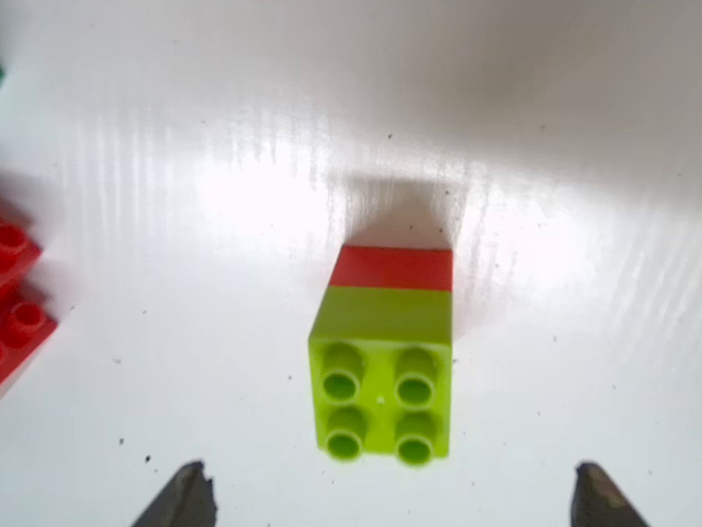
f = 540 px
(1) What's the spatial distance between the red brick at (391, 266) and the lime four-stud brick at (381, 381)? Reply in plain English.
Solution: The red brick at (391, 266) and the lime four-stud brick at (381, 381) sit about 0.030 m from each other.
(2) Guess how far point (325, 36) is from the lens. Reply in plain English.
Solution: The camera is separated from point (325, 36) by 0.127 m.
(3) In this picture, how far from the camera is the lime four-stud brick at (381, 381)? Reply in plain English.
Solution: The range from the camera to the lime four-stud brick at (381, 381) is 0.125 m.
